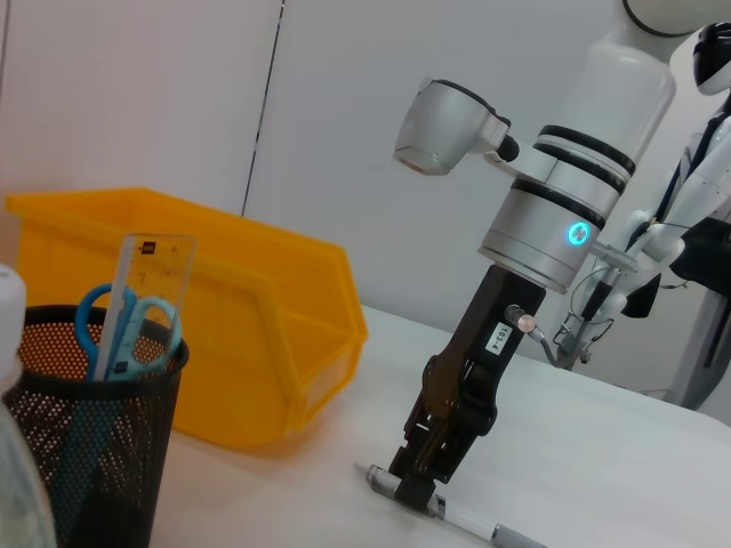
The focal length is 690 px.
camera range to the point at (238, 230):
53.4 centimeters
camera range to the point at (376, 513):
40.9 centimeters
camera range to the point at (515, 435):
56.4 centimeters
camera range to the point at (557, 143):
38.3 centimeters
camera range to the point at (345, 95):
82.0 centimeters
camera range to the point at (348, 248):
85.5 centimeters
